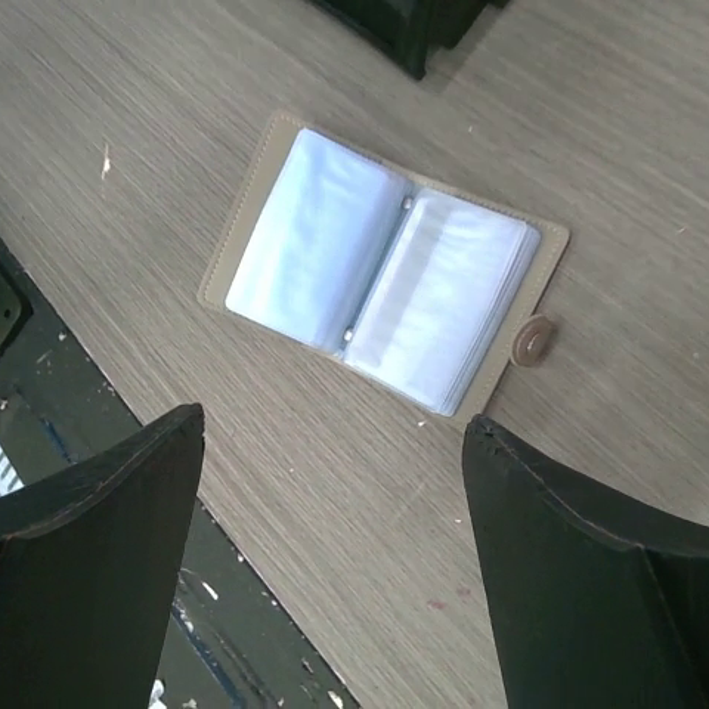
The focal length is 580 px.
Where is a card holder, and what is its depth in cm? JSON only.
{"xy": [408, 279], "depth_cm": 27.8}
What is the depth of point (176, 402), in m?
0.349
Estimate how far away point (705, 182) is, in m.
0.239
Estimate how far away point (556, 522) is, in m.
0.084
